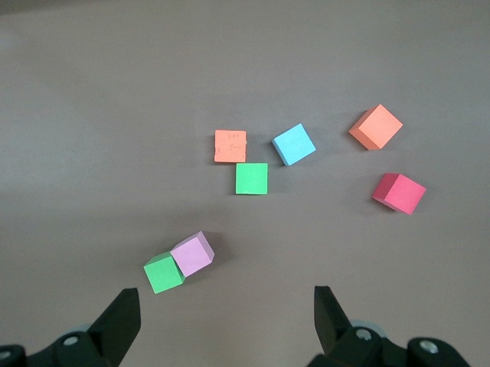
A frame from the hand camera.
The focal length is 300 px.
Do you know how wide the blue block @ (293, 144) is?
I'd estimate 2.5 inches.
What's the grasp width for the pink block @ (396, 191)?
3.2 inches wide.
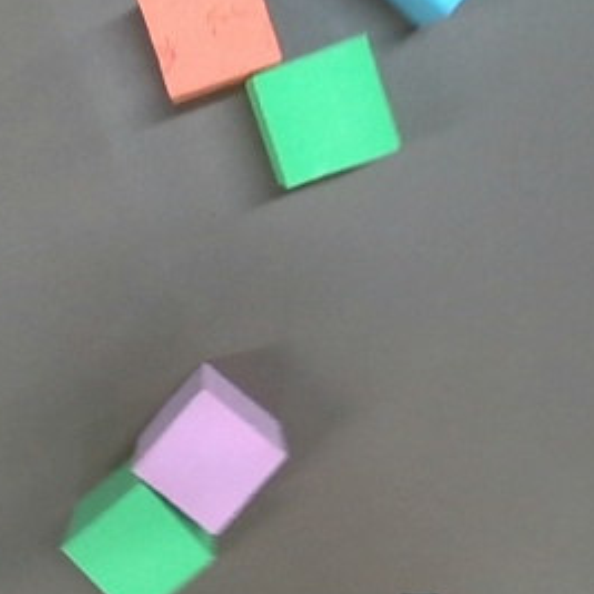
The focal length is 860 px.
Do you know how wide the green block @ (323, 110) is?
I'd estimate 2.5 inches.
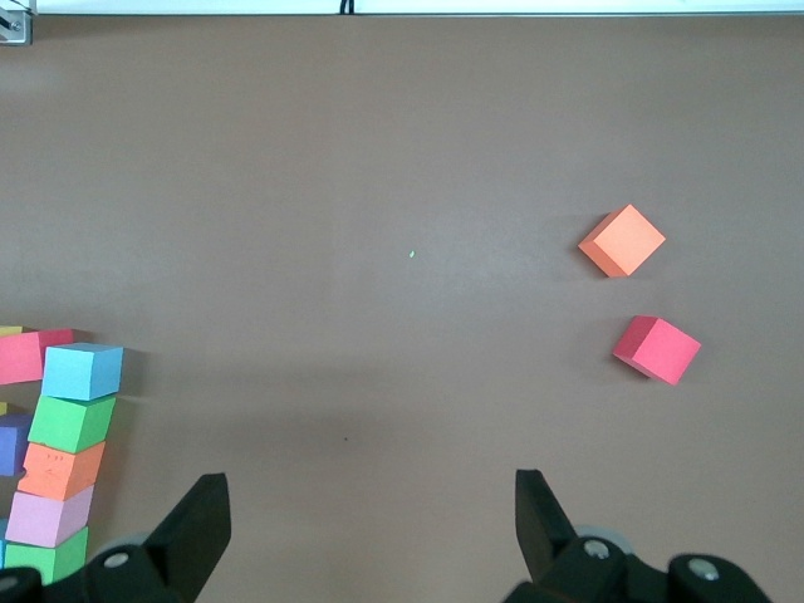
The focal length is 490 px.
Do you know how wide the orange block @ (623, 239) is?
I'd estimate 3.1 inches.
